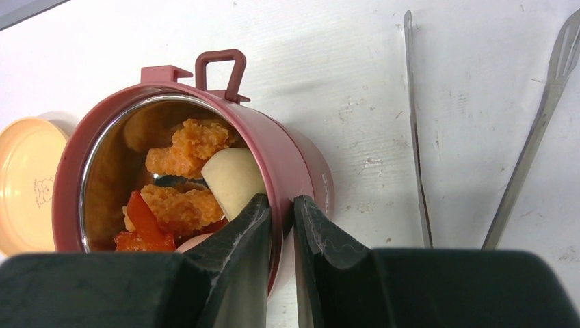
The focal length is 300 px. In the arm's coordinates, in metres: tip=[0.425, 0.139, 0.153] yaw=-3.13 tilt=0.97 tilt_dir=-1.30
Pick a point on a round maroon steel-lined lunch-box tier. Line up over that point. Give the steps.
Round maroon steel-lined lunch-box tier: at (129, 119)
Where the gripper would land: (337, 190)
Gap right in the image ≈ -0.102 m
Gap up in the image ≈ 0.047 m
Image right, in the arm's axes = (cos(yaw), sin(yaw)) = (cos(-3.13), sin(-3.13)) = (-1.000, -0.012)
Image up, in the arm's axes = (-sin(yaw), cos(yaw)) = (0.012, -1.000)
Move = gap right × image right + gap up × image up = -0.102 × (-1.000, -0.012) + 0.047 × (0.012, -1.000) = (0.103, -0.046) m
New position = tip + move = (0.425, 0.139) + (0.103, -0.046) = (0.528, 0.093) m
Length of the move = √(0.103² + (-0.046)²) = 0.113 m
Lined up already (within 0.02 m)? 0.113 ≥ 0.02, so no
